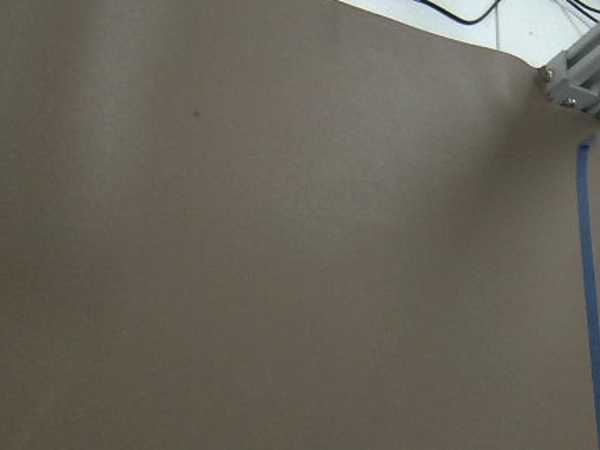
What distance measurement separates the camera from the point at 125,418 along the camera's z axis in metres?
0.30

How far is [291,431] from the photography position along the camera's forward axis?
0.32 meters

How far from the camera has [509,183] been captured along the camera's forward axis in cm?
42.9

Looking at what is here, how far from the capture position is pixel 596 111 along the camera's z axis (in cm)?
47.2

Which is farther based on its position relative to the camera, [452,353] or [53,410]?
[452,353]

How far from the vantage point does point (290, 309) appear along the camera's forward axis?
34.4 cm

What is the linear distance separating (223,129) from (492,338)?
200mm

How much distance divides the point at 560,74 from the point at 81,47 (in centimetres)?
31.7

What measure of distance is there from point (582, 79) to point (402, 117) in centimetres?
13.7

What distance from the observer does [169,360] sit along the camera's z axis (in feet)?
1.03

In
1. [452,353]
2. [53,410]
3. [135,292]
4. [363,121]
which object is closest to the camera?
[53,410]

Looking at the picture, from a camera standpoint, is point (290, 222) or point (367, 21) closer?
point (290, 222)

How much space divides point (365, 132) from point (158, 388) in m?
0.20

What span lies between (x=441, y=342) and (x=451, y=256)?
5.6 cm

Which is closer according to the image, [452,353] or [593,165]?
[452,353]

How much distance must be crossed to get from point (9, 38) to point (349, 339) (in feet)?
0.78

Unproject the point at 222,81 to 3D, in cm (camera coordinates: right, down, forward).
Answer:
(-4.5, -8.3, 38.5)

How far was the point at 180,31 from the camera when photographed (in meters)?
0.39

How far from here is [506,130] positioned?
446mm

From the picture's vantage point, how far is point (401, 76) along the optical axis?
432mm

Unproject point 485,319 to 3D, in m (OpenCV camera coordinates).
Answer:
(0.112, 0.057, 0.382)

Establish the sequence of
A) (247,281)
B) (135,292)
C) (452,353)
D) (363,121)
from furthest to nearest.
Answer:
(363,121)
(452,353)
(247,281)
(135,292)

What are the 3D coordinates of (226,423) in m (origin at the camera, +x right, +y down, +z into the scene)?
(-0.036, 0.096, 0.312)
